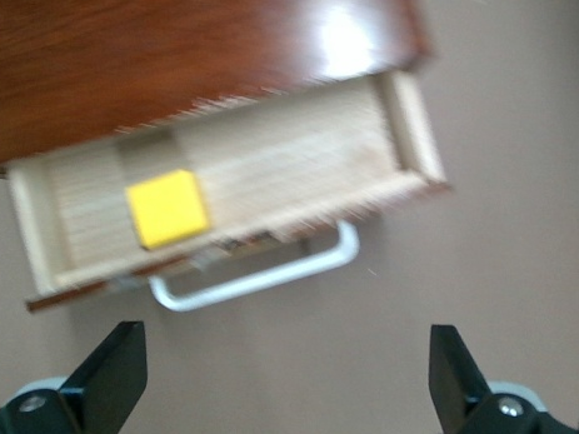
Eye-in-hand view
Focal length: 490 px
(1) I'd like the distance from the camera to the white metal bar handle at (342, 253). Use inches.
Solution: Approximately 16.4 in.
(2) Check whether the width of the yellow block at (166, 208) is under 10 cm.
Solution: Yes.
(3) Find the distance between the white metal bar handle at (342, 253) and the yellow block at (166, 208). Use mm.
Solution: Approximately 149 mm.
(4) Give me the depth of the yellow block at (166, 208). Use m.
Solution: Approximately 0.375 m.
